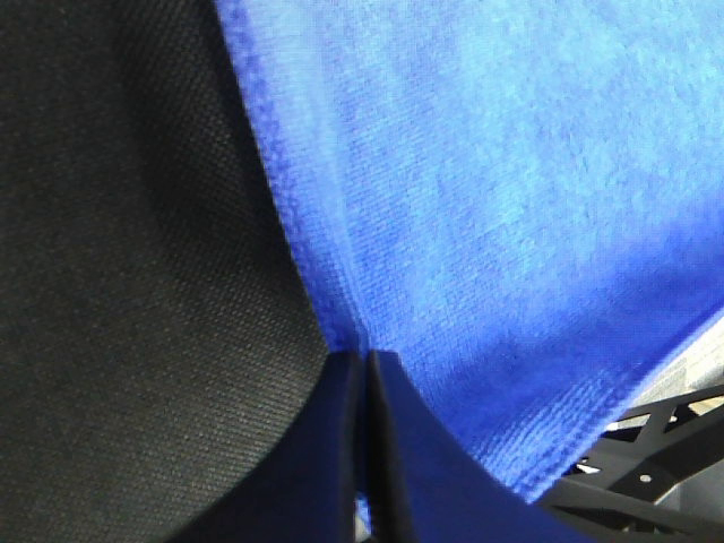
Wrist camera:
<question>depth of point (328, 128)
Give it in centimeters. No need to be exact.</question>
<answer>15 centimeters</answer>
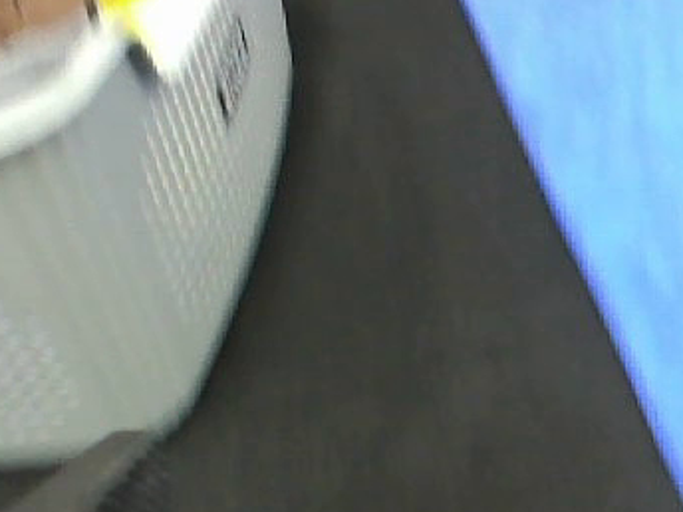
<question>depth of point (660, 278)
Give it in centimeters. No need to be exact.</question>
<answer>49 centimeters</answer>
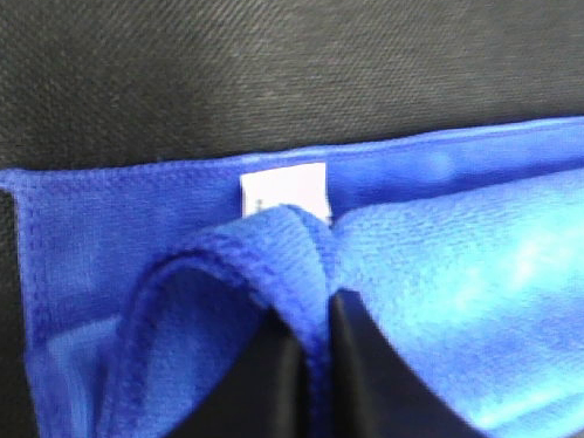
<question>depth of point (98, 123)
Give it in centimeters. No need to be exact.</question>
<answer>15 centimeters</answer>
